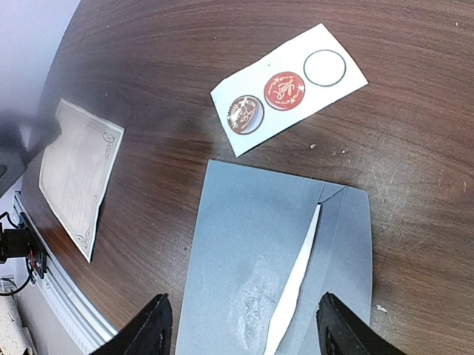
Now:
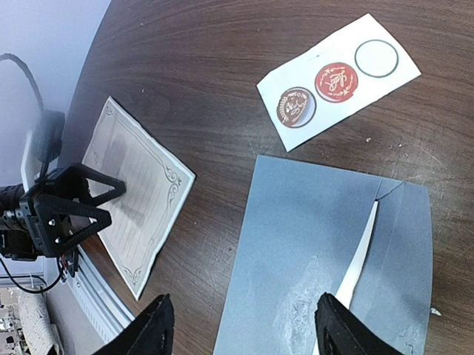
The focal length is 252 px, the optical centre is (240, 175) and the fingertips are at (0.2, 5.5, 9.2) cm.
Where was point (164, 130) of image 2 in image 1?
[125, 134]
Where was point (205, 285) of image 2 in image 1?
[164, 283]
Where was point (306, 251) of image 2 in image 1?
[253, 251]
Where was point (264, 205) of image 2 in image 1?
[214, 208]
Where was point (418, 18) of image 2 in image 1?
[370, 29]
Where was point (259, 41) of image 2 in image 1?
[215, 48]
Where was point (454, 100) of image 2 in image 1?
[400, 108]
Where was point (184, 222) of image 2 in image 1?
[143, 222]
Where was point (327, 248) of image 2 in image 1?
[273, 248]
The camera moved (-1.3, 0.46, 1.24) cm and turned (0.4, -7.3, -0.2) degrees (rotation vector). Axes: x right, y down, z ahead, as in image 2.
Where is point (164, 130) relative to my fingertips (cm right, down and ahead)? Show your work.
Match in image 1: (125, 134)
Lens distortion: too large to triangulate
Depth ≈ 26.8 cm
Right of the camera ≈ -8.4 cm
Down from the camera ≈ -5.0 cm
Offset = (right, down, depth) − fingertips = (-8.4, -5.0, 26.8) − (0.2, 5.5, 9.2) = (-8.6, -10.5, 17.6) cm
Between the fingers? no
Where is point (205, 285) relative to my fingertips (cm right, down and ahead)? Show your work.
Match in image 1: (164, 283)
Lens distortion: too large to triangulate
Depth ≈ 21.6 cm
Right of the camera ≈ -3.2 cm
Down from the camera ≈ 10.1 cm
Offset = (right, down, depth) − fingertips = (-3.2, 10.1, 21.6) − (0.2, 5.5, 9.2) = (-3.4, 4.6, 12.4) cm
Between the fingers? no
